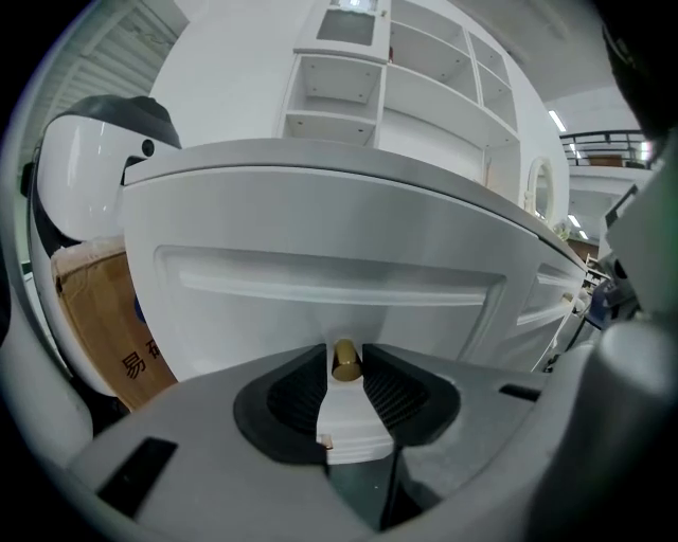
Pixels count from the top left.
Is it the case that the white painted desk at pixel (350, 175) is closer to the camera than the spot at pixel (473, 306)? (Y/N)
Y

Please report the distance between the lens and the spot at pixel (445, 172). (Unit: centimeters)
9.9 centimeters

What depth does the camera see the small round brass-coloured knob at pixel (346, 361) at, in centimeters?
10.5 centimeters

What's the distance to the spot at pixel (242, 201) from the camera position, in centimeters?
9.4 centimeters

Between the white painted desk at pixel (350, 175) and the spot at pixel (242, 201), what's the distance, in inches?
3.0 inches

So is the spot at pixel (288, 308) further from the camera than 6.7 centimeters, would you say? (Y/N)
Y

